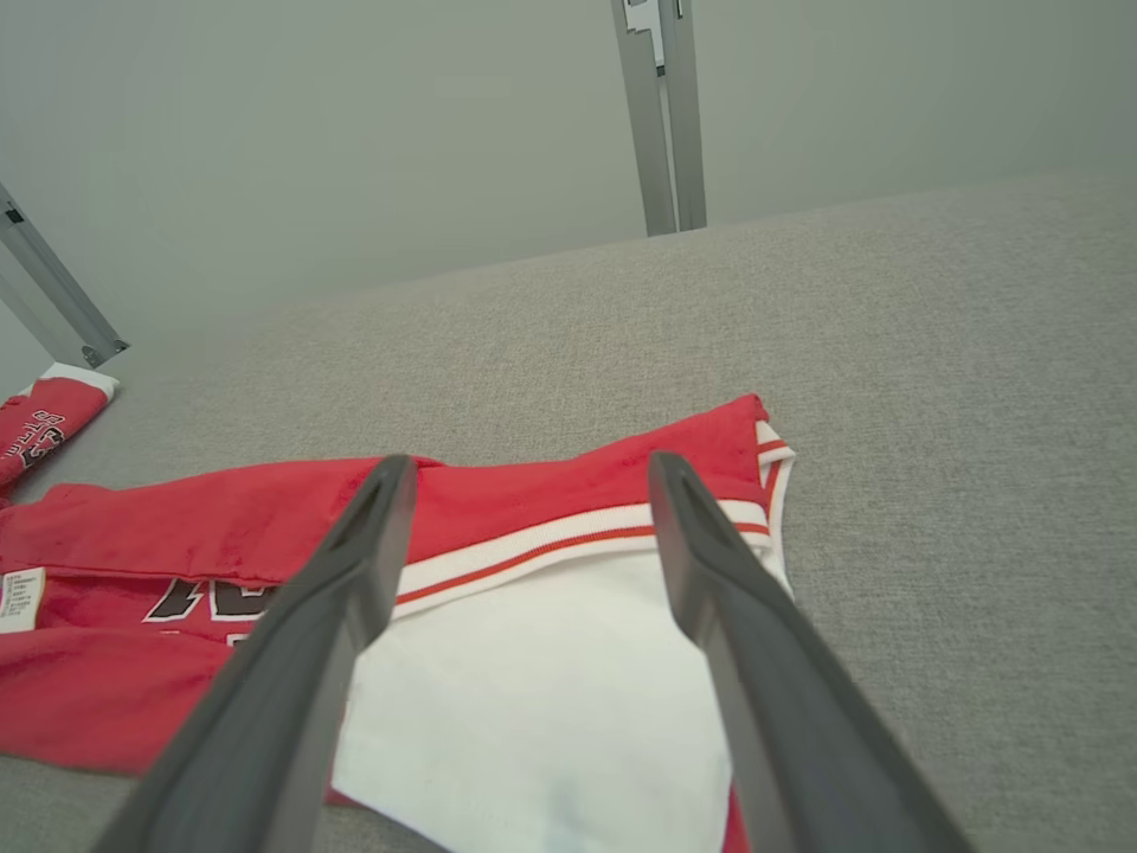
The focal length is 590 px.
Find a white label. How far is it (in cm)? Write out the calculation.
Pixel: (23, 582)
Edges: (10, 631), (25, 570)
Size in the image = sqrt((25 - 10)**2 + (631 - 570)**2) = 63 px
True size ~ 2.9 cm
Distance from the camera = focal length * true size / size in the image = 590 * 2.9 / 63 = 27.2 cm
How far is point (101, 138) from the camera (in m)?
0.819
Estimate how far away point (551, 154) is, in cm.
71.5
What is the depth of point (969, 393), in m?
0.239
